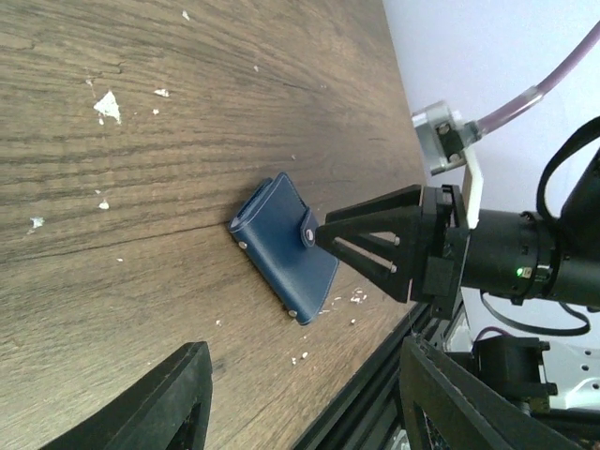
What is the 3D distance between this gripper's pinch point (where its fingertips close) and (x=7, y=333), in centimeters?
13.8

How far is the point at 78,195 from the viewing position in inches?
7.32

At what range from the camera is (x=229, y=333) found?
9.82 inches

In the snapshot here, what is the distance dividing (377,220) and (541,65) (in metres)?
0.597

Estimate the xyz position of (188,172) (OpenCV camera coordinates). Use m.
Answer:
(-0.077, -0.037, 0.247)

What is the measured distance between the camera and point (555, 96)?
62.7cm

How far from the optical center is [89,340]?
17.8cm

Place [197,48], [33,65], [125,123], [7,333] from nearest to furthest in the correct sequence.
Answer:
[7,333]
[33,65]
[125,123]
[197,48]

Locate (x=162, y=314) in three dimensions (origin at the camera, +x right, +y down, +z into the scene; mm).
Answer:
(-82, 50, 212)

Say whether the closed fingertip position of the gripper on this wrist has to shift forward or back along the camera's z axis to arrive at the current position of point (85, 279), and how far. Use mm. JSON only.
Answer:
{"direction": "forward", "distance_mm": 86}

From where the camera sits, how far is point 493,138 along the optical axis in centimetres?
68.6

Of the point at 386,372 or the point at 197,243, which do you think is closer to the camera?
the point at 197,243

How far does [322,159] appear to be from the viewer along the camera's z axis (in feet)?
1.305

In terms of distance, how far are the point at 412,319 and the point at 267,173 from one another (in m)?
0.332

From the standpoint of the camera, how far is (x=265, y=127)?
0.327 meters

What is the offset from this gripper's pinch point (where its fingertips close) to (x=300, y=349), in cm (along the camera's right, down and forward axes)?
(-0.3, 6.7, 21.3)

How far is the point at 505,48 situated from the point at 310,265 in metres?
0.612

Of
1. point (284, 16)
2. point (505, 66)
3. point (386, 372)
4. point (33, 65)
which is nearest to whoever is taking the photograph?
point (33, 65)

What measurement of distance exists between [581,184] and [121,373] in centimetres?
26.1

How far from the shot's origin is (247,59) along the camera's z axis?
1.056 ft

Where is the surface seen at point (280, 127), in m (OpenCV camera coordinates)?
(-0.022, -0.095, 0.345)

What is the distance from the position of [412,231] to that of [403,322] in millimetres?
302

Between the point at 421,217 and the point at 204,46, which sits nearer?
the point at 421,217

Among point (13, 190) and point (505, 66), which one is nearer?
point (13, 190)

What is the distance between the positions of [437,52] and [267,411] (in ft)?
2.352

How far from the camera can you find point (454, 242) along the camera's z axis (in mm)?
214

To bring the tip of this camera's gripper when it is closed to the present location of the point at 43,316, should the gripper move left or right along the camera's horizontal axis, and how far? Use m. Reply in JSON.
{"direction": "left", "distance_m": 0.118}
